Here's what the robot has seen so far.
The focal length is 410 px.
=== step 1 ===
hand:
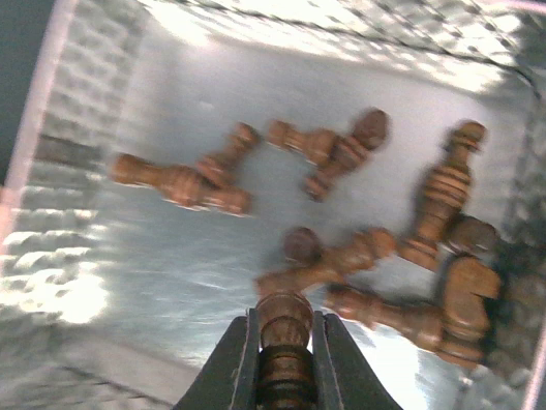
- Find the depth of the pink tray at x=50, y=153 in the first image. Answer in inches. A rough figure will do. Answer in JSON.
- {"result_in": 6}
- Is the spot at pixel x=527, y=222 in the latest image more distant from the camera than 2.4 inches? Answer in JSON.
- {"result": true}
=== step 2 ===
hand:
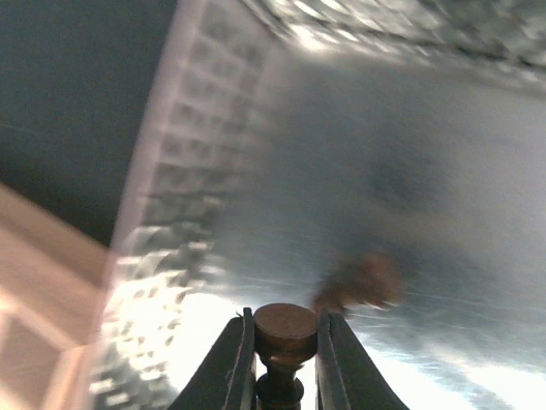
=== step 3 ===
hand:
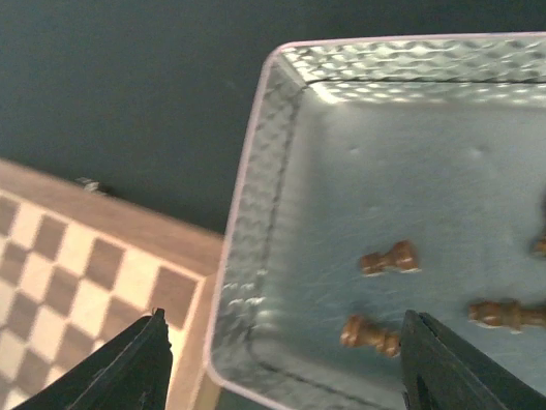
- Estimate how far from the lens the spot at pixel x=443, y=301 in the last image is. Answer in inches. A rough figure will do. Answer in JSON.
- {"result_in": 8}
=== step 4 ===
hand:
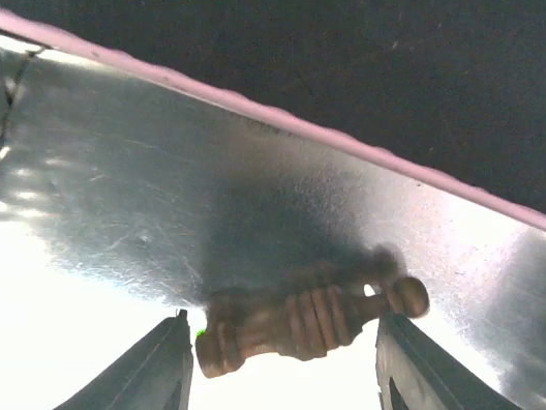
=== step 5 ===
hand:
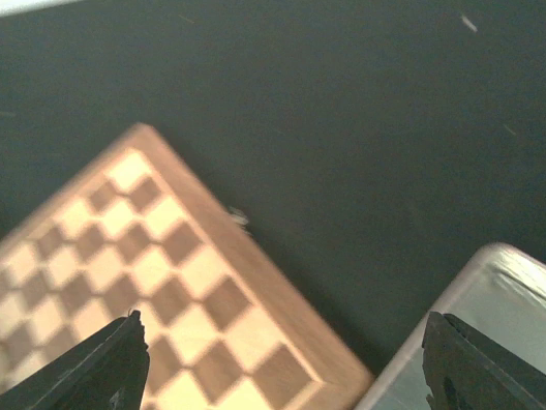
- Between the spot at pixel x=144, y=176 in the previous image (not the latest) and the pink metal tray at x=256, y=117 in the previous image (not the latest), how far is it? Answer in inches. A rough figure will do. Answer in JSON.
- {"result_in": 2}
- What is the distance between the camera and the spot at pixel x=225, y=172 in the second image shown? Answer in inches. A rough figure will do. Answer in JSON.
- {"result_in": 6}
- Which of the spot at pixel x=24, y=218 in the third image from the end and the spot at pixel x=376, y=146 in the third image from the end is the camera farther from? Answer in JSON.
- {"result": "spot at pixel x=24, y=218 in the third image from the end"}
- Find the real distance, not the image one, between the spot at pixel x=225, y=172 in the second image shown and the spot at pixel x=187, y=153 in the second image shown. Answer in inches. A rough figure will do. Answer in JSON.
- {"result_in": 1}
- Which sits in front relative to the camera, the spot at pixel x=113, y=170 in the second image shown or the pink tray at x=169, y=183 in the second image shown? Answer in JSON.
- {"result": "pink tray at x=169, y=183 in the second image shown"}
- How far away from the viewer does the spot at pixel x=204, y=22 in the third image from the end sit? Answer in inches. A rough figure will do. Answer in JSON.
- {"result_in": 12}
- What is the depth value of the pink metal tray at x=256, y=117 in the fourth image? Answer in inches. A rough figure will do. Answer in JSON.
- {"result_in": 2}
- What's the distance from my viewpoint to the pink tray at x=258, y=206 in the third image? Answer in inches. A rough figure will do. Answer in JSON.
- {"result_in": 9}
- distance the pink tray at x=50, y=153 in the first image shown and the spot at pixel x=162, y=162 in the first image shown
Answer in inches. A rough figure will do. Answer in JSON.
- {"result_in": 2}
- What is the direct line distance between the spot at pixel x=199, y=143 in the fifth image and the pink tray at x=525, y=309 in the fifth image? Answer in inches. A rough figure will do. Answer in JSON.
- {"result_in": 11}
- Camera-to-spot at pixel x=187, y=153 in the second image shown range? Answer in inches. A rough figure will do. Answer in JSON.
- {"result_in": 4}
